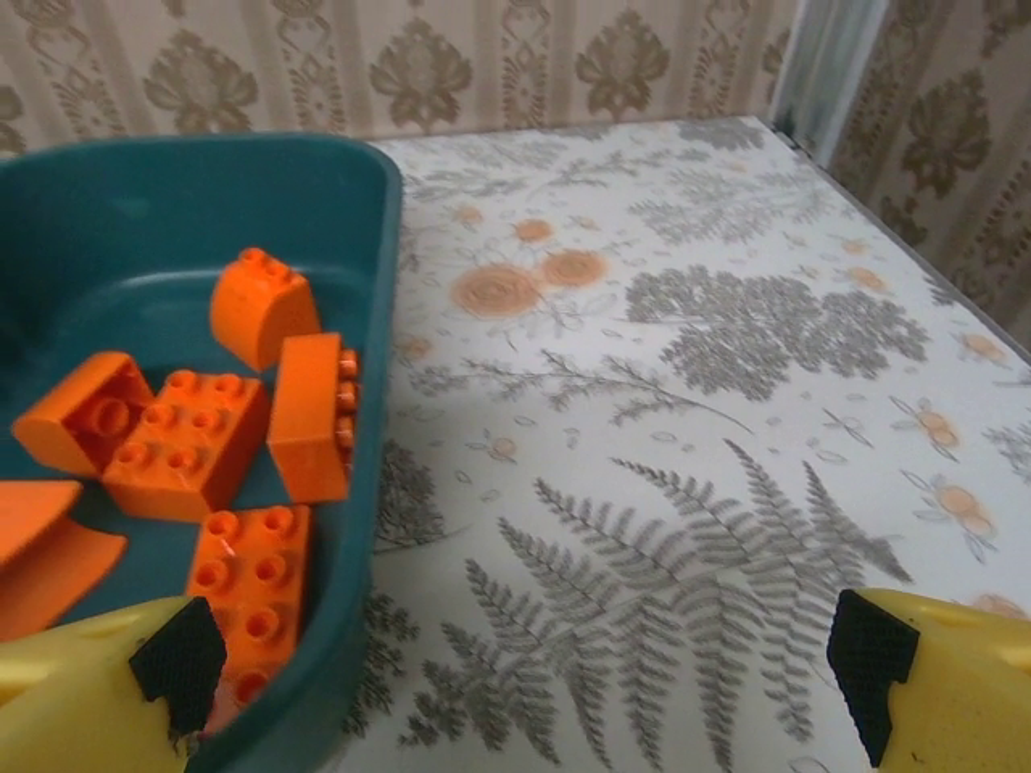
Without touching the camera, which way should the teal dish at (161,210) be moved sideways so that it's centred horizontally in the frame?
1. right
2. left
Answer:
1. right
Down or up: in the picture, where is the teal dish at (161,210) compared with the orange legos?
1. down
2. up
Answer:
2. up
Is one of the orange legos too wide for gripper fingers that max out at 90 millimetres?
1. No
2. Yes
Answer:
1. No
